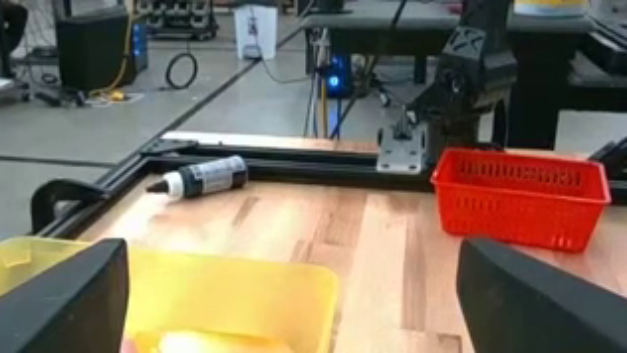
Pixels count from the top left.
What is the depth separation between the spot at 526,110 and the spot at 197,106, the farther of the two? 322 cm
Distance, the spot at 526,110 to the spot at 34,123? 362 cm
The spot at 302,229 or the spot at 54,123: which one is nearer the camera? The spot at 302,229
What's the additional depth of the spot at 34,123 compared with the spot at 491,201? 336 cm
Checking: how far is the spot at 225,60 from my camera right now? 550 cm
How far is it from the spot at 302,229 over to the spot at 225,60? 502 cm
